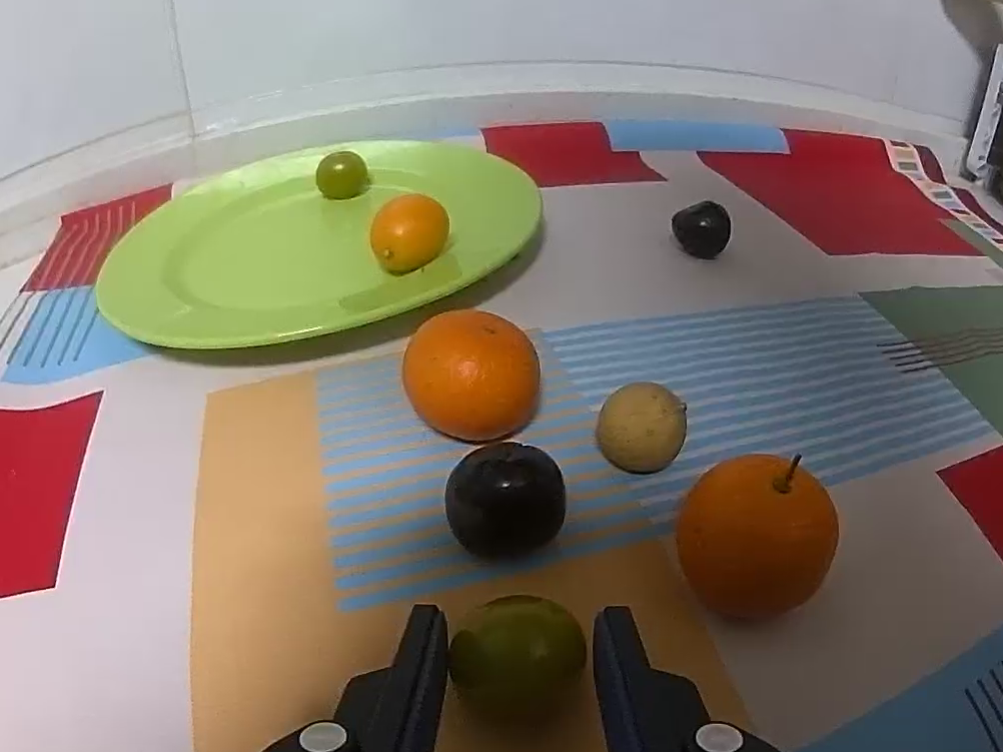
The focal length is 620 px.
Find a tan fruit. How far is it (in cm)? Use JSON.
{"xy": [640, 426], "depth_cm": 16.8}
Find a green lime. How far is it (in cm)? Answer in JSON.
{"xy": [516, 657], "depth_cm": 11.7}
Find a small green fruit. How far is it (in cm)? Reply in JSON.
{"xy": [339, 173], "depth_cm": 30.1}
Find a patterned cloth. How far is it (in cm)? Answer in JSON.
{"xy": [25, 510], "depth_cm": 16.3}
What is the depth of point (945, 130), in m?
0.459
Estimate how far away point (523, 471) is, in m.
0.149
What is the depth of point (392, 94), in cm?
34.8
